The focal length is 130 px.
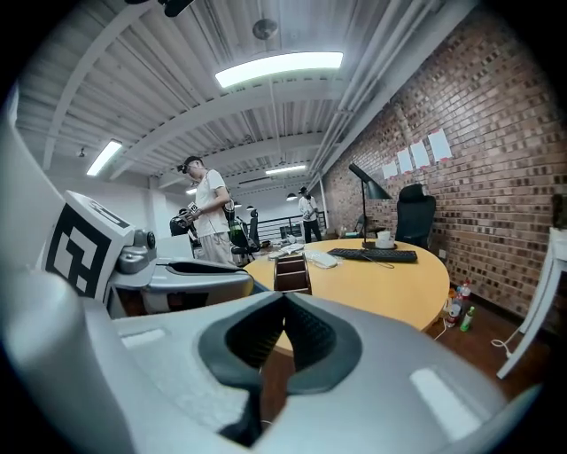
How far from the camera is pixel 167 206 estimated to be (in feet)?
12.232

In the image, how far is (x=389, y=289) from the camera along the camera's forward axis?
1.074 feet

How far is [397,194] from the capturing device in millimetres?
1635

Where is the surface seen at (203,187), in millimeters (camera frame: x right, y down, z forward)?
(-849, -402, 1244)

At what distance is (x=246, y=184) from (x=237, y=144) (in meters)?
1.837

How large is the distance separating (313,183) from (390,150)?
3607mm

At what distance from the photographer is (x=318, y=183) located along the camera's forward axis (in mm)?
5243

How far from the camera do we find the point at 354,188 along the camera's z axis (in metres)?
2.922

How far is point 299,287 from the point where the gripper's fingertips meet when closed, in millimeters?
316

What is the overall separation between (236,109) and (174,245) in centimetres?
200.2

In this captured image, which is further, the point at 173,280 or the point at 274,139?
the point at 274,139

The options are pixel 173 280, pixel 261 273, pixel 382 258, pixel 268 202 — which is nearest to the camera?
pixel 173 280

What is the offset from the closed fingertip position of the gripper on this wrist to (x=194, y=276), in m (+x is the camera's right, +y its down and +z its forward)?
(-0.078, -0.006, 0.002)

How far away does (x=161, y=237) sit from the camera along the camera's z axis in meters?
3.336

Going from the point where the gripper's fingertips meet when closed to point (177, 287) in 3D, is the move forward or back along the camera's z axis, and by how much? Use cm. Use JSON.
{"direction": "back", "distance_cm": 2.2}

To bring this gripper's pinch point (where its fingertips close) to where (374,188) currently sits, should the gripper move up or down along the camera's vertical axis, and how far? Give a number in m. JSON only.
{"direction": "up", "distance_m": 0.269}

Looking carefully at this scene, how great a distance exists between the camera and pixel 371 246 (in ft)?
2.370

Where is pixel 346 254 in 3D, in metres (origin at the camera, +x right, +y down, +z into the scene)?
(0.325, 0.147, 0.657)

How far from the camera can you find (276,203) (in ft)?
16.092

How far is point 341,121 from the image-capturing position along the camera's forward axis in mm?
2079

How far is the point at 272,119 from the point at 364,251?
2.983 metres

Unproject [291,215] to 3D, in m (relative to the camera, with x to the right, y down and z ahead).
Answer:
(0.265, -0.410, 4.941)

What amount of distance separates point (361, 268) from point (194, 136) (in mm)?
3563

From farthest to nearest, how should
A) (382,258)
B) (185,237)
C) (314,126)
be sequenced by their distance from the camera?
(314,126) → (185,237) → (382,258)

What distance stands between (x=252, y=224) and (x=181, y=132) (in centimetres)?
220.2

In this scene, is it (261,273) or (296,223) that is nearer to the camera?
(261,273)
